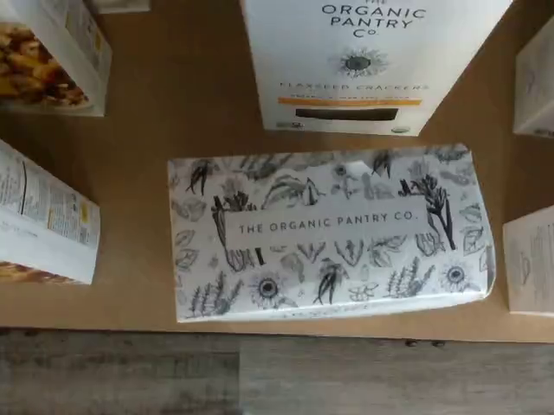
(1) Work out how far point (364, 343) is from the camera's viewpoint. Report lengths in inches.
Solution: 17.5 in, roughly.
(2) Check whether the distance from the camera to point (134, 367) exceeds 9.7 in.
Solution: yes
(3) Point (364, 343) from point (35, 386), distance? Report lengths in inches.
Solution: Approximately 10.9 in.
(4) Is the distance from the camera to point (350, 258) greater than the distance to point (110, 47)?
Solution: no
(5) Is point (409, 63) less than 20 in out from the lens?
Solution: yes
